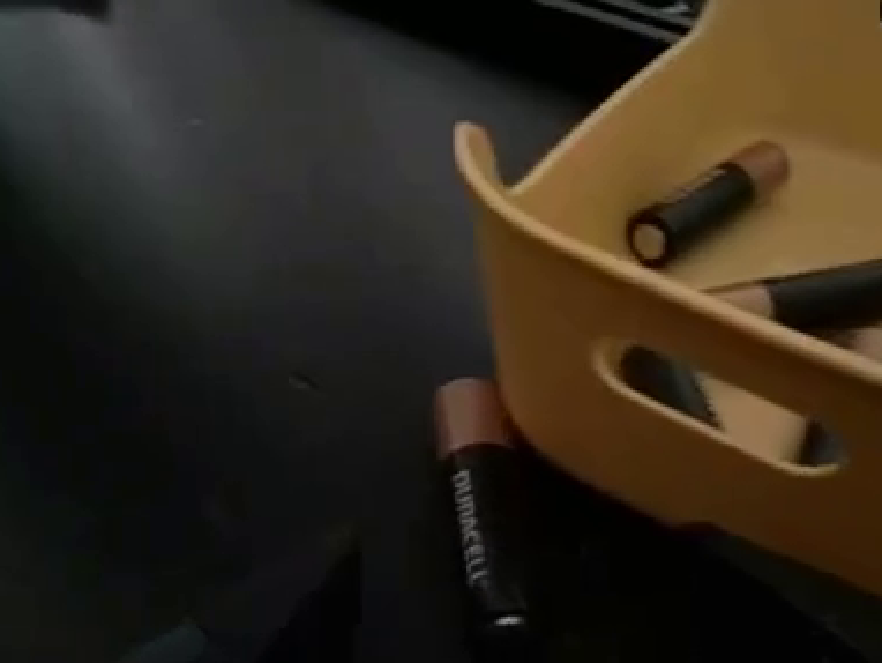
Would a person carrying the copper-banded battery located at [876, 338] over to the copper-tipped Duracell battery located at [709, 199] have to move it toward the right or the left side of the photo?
left
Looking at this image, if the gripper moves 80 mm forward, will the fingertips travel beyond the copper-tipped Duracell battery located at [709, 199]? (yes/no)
no
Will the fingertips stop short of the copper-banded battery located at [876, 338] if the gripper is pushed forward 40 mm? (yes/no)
yes
